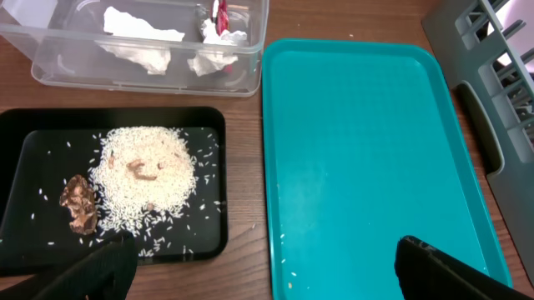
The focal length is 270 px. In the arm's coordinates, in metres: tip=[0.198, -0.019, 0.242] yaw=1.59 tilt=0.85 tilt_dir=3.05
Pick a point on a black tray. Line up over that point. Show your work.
Black tray: at (37, 130)
Where the gripper would land: (240, 256)
Offset right in the image ~ -0.270 m
Offset up in the image ~ 0.148 m
Image right, in the arm's axes = (cos(yaw), sin(yaw)) = (cos(1.59), sin(1.59)) = (-0.019, 1.000)
Image up, in the arm's axes = (-sin(yaw), cos(yaw)) = (-1.000, -0.019)
Move = offset right * image right + offset up * image up = -0.270 * (-0.019, 1.000) + 0.148 * (-1.000, -0.019) = (-0.143, -0.273) m
Target = tip + move = (0.198, -0.019) + (-0.143, -0.273) = (0.055, -0.292) m
Distance to move = sqrt((-0.143)**2 + (-0.273)**2) = 0.308 m
Lined up before the move (within 0.02 m)? 0.308 >= 0.02, so no
